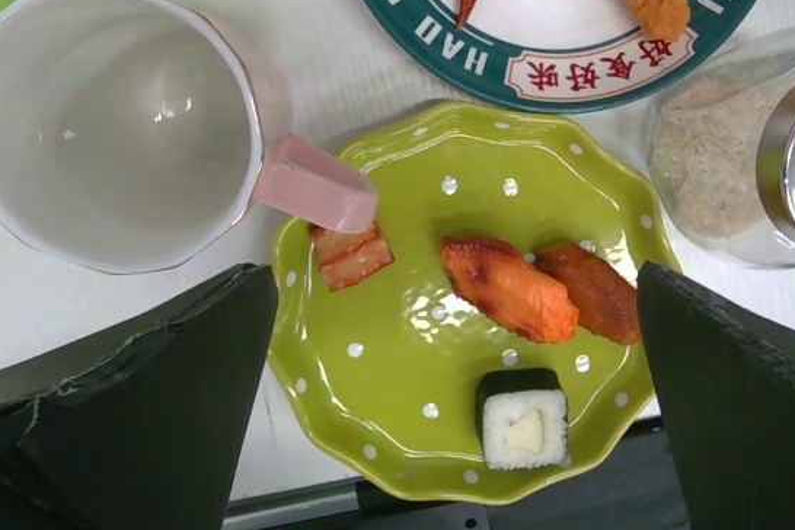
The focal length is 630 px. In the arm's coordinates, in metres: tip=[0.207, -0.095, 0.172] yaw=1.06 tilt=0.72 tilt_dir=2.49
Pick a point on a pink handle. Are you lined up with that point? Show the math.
Pink handle: pixel (312, 185)
Spot straight below the gripper: (420, 187)
Gap right in the image ≈ -0.038 m
Gap up in the image ≈ 0.015 m
Image right, in the arm's axes = (cos(yaw), sin(yaw)) = (cos(1.06), sin(1.06)) = (0.489, 0.872)
Image up, in the arm's axes = (-sin(yaw), cos(yaw)) = (-0.872, 0.489)
Move = gap right · image right + gap up · image up = -0.038 · (0.489, 0.872) + 0.015 · (-0.872, 0.489) = (-0.032, -0.026) m
Goal = tip + move = (0.207, -0.095) + (-0.032, -0.026) = (0.175, -0.121) m
Length of the move = √((-0.032)² + (-0.026)²) = 0.041 m
Lined up (within 0.02 m)? 0.041 ≥ 0.02, so no
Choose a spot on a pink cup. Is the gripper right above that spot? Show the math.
Pink cup: pixel (123, 112)
Spot straight below the gripper: (420, 187)
Gap right in the image ≈ -0.120 m
Gap up in the image ≈ 0.036 m
Image right, in the arm's axes = (cos(yaw), sin(yaw)) = (cos(1.06), sin(1.06)) = (0.489, 0.872)
Image up, in the arm's axes = (-sin(yaw), cos(yaw)) = (-0.872, 0.489)
Move = gap right · image right + gap up · image up = -0.120 · (0.489, 0.872) + 0.036 · (-0.872, 0.489) = (-0.090, -0.087) m
Goal = tip + move = (0.207, -0.095) + (-0.090, -0.087) = (0.117, -0.182) m
Length of the move = √((-0.090)² + (-0.087)²) = 0.125 m
Lined up (within 0.02 m)? 0.125 ≥ 0.02, so no
